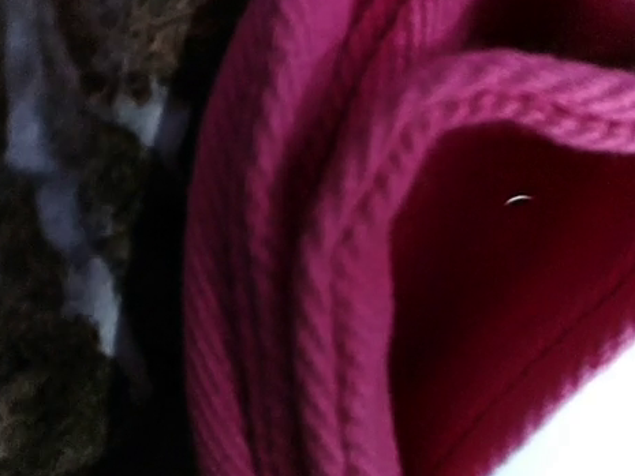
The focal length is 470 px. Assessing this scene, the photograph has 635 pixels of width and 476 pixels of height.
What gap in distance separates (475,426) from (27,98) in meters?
0.066

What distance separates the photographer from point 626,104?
0.042 meters

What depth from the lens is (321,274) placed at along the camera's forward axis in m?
0.049

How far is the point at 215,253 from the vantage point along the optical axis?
0.054m

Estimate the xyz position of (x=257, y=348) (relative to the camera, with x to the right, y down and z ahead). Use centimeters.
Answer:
(-0.7, 1.3, 5.3)

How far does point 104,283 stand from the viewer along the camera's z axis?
4.7cm

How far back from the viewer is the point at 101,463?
0.059m

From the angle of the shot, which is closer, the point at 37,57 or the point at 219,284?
the point at 37,57

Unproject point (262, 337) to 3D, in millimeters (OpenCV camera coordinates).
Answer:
(-6, 11, 53)

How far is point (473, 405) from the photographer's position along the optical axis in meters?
0.062

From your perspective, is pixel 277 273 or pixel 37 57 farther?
pixel 277 273

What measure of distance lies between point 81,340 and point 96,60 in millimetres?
30

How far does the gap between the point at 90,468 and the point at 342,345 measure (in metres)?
0.042

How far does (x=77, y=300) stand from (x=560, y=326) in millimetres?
60

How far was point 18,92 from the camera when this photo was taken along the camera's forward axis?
0.096 ft

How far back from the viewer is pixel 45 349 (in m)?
0.042

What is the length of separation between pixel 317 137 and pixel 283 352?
2.5 centimetres

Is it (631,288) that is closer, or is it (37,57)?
(37,57)

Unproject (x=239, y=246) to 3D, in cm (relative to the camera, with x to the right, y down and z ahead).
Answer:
(-0.9, 0.1, 5.2)

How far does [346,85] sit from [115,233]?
0.031 m

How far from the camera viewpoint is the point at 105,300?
4.8cm
